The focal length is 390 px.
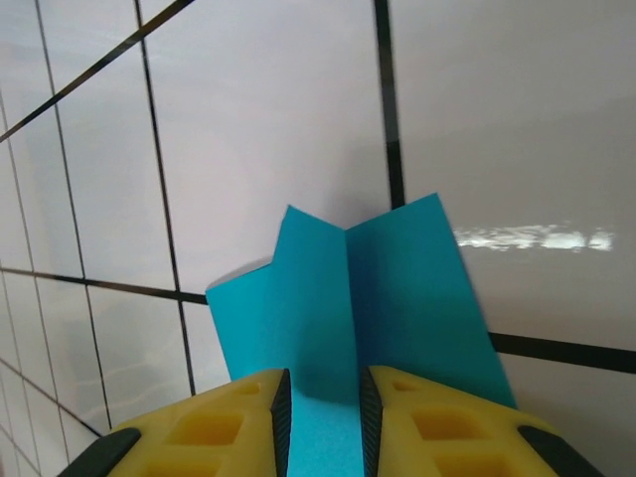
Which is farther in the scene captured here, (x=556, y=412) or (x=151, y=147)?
(x=151, y=147)

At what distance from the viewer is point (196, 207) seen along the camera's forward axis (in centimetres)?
13.8

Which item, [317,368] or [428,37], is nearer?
[428,37]

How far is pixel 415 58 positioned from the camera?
80 millimetres

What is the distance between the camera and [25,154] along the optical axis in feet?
0.838

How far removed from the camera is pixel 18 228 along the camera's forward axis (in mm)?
293

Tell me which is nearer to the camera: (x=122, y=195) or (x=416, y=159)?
(x=416, y=159)

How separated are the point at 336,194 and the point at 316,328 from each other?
1.39 inches

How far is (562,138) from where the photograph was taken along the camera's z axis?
6.6 cm

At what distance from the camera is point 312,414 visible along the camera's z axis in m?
0.108

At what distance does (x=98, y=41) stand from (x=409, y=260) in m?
0.165

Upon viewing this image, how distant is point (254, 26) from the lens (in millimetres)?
107

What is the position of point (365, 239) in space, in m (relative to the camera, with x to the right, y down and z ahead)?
(0.011, -0.001, 0.094)

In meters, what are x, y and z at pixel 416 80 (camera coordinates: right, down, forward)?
(0.020, -0.033, 0.081)

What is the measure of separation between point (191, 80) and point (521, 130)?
104 millimetres

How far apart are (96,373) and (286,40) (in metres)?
0.220

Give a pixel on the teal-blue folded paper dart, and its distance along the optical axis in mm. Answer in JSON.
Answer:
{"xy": [397, 288], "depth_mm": 90}

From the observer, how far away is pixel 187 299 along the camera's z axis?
0.151m
